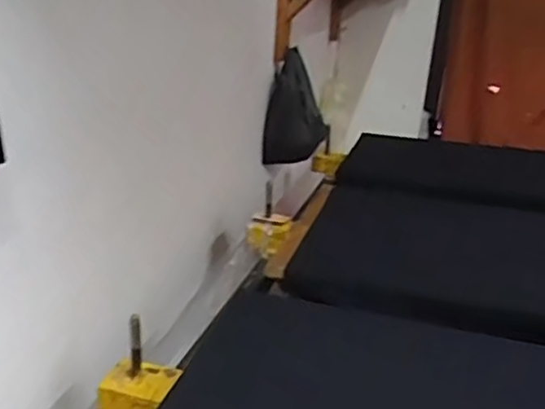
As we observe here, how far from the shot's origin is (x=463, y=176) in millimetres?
1300

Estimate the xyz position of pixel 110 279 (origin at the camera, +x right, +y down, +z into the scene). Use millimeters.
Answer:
(-287, 134, 1132)

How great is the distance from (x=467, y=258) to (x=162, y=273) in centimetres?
63.3

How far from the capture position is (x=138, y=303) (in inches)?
46.25

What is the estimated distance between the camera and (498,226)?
1275mm

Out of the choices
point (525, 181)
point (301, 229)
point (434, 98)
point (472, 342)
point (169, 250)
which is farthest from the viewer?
point (434, 98)

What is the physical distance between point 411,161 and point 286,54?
1.171 feet

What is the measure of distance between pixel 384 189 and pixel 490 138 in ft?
3.25

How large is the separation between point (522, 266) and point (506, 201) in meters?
0.14

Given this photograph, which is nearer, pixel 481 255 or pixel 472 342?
pixel 472 342

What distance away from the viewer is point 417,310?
90.0cm

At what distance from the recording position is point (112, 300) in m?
1.14

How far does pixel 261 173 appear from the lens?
1.44m

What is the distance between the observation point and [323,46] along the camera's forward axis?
1.88 metres

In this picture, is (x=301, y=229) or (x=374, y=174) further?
(x=374, y=174)

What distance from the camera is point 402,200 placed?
4.340 ft

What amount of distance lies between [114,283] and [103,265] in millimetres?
40

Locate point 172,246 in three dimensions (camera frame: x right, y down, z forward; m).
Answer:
(-0.185, 0.078, 1.182)

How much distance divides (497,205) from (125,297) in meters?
0.73

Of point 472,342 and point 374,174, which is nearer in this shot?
point 472,342

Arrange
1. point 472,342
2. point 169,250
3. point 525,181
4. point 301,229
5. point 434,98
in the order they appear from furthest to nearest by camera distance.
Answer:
point 434,98 → point 525,181 → point 169,250 → point 301,229 → point 472,342

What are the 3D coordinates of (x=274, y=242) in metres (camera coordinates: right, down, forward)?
(0.004, 0.067, 1.137)

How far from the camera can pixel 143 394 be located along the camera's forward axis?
685 millimetres
